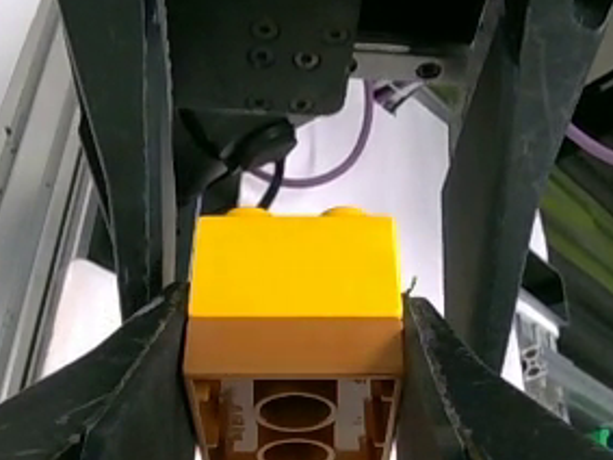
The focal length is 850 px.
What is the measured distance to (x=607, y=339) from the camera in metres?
3.295

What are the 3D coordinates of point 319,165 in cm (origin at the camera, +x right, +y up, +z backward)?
(1.2, 5.6, -75.0)

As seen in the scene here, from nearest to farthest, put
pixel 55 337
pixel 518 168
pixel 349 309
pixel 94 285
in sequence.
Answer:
pixel 349 309 < pixel 518 168 < pixel 55 337 < pixel 94 285

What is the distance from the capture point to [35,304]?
495 millimetres

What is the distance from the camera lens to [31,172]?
0.534 metres

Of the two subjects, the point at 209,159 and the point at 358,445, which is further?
the point at 209,159

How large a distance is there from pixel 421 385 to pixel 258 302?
3.2cm

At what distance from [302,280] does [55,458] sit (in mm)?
60

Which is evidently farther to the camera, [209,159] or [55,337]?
[209,159]

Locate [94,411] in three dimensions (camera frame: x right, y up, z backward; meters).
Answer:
(-0.022, -0.019, -0.091)

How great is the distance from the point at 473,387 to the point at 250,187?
569 millimetres

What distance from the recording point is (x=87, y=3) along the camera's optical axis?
137mm

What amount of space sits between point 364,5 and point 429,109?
815mm

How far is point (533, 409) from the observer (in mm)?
91

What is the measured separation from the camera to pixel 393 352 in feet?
0.411

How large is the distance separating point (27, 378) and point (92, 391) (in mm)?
401

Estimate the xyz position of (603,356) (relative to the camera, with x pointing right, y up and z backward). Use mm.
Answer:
(1121, -479, -3187)

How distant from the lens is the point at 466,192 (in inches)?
6.56

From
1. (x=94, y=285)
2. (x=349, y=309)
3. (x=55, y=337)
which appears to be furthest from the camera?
(x=94, y=285)

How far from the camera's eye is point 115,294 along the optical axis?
521 millimetres

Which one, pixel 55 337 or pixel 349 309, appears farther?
pixel 55 337

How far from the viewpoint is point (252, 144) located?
51.2cm

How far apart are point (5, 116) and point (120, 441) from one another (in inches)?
19.06
